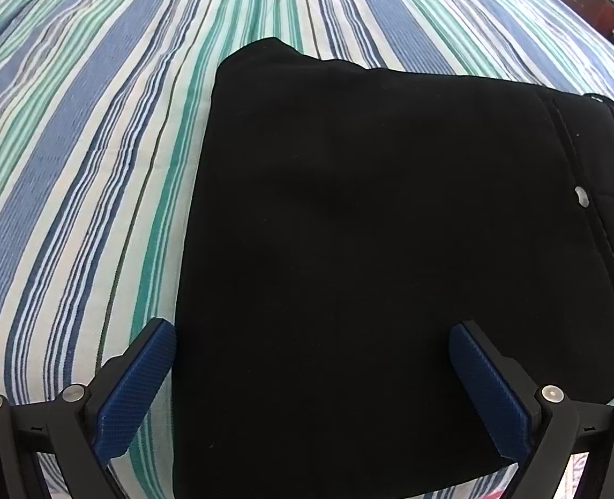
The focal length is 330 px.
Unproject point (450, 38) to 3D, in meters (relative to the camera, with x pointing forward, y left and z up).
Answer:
(0.283, -0.159, 0.229)

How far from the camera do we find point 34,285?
0.130 m

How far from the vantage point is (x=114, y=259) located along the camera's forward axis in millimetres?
142

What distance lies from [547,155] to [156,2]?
17.84 inches

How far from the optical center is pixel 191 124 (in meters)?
0.190

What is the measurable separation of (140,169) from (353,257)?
0.449 ft

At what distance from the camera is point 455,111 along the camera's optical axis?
0.451ft

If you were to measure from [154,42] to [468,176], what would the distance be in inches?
12.17

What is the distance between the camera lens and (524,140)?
12.9 cm

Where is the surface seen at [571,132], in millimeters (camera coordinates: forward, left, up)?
(129, -146, 62)

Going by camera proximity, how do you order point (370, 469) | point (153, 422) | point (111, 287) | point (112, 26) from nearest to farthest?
point (370, 469)
point (153, 422)
point (111, 287)
point (112, 26)

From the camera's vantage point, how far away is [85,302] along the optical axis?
0.130 metres

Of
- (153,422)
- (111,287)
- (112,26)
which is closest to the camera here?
(153,422)

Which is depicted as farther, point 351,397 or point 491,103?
point 491,103

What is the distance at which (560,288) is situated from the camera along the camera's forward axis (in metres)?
0.105

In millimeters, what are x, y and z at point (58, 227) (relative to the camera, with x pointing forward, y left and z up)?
(149, 141, 10)

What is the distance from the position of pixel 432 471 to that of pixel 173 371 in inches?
3.70

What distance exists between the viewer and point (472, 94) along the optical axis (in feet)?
0.466

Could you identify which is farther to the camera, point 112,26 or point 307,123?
point 112,26

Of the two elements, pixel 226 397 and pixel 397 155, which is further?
pixel 397 155

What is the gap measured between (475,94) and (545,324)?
11.7 cm

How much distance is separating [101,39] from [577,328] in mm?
462

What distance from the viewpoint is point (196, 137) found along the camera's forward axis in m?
0.184
